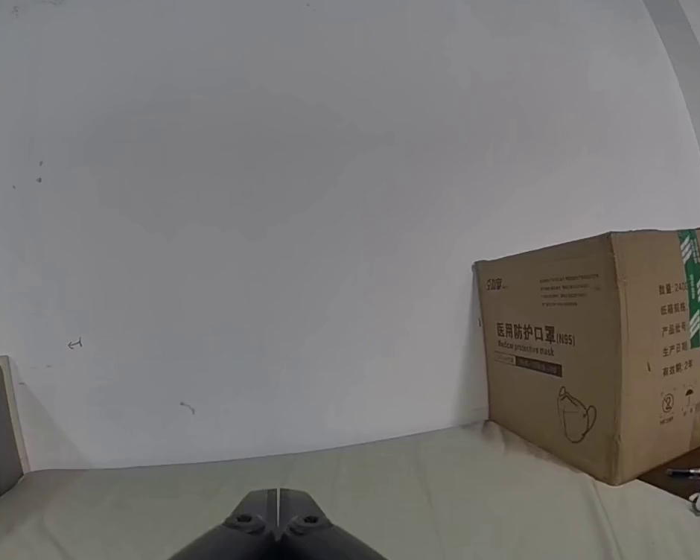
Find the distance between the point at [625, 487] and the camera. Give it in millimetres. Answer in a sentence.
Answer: The distance from the camera to the point at [625, 487] is 670 mm.
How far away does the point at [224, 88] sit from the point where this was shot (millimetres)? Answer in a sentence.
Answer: The point at [224, 88] appears at a camera distance of 1224 mm.
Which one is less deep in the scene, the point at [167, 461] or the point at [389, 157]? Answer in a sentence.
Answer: The nearer to the camera, of the point at [167, 461] and the point at [389, 157], is the point at [167, 461].
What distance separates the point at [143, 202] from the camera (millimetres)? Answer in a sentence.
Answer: Measured from the camera, the point at [143, 202] is 1156 mm away.
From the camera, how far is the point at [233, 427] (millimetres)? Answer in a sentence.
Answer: The camera is separated from the point at [233, 427] by 1156 mm.
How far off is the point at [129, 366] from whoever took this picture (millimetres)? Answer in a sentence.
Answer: The point at [129, 366] appears at a camera distance of 1113 mm.
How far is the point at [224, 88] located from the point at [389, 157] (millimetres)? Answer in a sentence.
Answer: Between the point at [224, 88] and the point at [389, 157], the distance is 565 mm.
